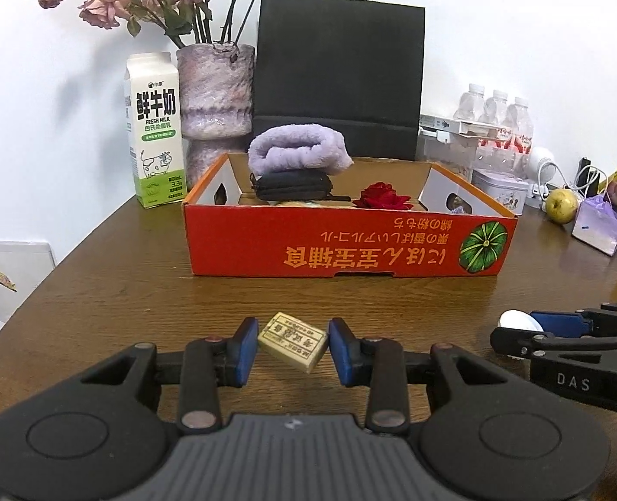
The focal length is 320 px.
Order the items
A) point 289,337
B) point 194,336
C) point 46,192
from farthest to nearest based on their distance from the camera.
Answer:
point 46,192 > point 194,336 > point 289,337

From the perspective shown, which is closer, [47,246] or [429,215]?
[429,215]

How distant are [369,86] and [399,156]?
0.12m

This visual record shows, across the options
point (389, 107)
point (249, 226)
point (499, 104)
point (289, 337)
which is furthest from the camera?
point (499, 104)

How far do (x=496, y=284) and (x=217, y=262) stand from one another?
282 mm

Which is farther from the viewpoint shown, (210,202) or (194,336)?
(210,202)

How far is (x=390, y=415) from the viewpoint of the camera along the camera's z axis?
0.205 feet

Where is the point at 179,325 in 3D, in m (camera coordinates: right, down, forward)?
(-0.097, 0.057, 0.227)

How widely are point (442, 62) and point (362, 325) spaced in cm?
54.0

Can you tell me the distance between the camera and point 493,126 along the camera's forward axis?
42.8 centimetres

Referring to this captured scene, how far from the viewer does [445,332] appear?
23.5 cm

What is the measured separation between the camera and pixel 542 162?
20.57 inches

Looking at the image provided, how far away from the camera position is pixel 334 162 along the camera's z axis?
0.28m

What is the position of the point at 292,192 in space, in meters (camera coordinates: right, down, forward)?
(-0.014, -0.052, 0.288)

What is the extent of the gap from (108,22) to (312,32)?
284 mm

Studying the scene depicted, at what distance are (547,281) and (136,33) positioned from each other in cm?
61.5

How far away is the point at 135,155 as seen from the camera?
0.39 m

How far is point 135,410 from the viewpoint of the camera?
2.20 inches

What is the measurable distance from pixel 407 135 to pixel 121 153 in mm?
535

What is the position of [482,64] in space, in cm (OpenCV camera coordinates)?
(35.6, -37.2, 50.5)

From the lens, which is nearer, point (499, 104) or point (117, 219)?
point (117, 219)

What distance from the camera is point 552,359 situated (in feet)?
0.40

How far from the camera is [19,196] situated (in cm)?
55.7
